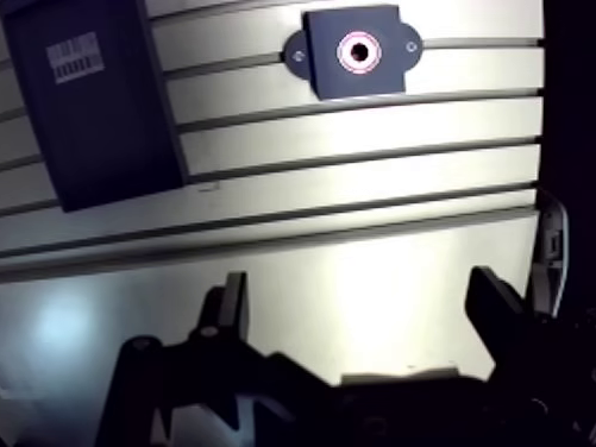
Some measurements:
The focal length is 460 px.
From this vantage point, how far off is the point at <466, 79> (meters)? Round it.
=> Approximately 0.38 m
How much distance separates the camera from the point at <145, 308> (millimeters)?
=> Approximately 468 mm
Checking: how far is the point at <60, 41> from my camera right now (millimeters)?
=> Approximately 338 mm
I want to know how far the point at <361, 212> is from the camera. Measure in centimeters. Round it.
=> Approximately 44 cm
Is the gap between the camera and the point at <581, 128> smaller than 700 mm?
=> No
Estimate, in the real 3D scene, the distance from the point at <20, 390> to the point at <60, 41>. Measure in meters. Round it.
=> Approximately 0.48 m
